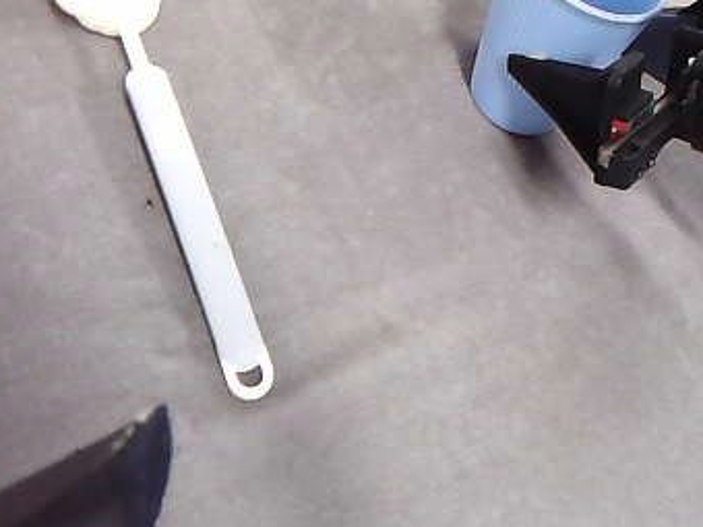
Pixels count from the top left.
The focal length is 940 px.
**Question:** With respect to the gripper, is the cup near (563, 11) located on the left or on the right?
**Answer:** Hmm, right.

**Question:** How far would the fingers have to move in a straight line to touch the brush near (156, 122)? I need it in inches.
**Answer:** Close to 13.3 inches.

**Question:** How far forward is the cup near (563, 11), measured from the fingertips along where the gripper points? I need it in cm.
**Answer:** Close to 32.8 centimeters.

